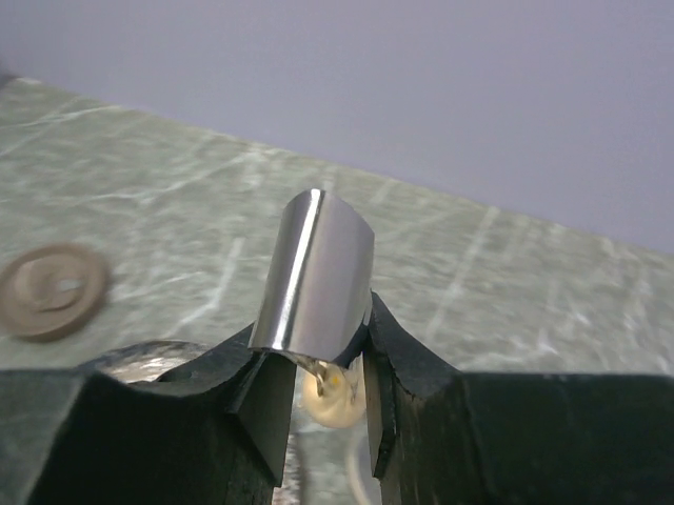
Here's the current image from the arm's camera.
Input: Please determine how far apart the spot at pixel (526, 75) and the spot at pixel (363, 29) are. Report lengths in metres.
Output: A string stretched from the spot at pixel (526, 75) to the spot at pixel (363, 29) would measure 0.183 m.
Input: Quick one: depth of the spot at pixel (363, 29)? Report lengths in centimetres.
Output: The depth of the spot at pixel (363, 29) is 45.5 cm.
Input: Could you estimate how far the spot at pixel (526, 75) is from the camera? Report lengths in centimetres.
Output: The spot at pixel (526, 75) has a depth from the camera of 44.2 cm.
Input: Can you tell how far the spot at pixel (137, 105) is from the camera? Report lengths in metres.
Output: The z-distance from the camera to the spot at pixel (137, 105) is 0.641 m.
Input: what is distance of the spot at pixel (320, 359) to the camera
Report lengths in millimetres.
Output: From the viewpoint of this photo, the spot at pixel (320, 359) is 100 mm away.
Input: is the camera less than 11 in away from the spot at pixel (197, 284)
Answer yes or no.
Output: no
